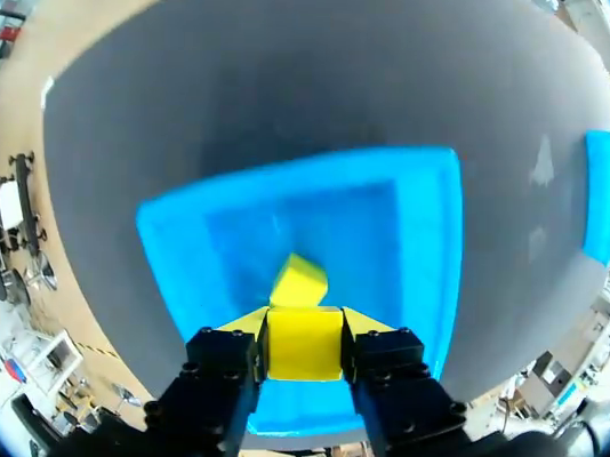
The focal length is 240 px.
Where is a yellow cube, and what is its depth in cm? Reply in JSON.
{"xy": [299, 286], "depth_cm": 15.0}
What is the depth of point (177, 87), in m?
0.152
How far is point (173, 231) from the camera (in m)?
0.128
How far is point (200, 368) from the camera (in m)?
0.063
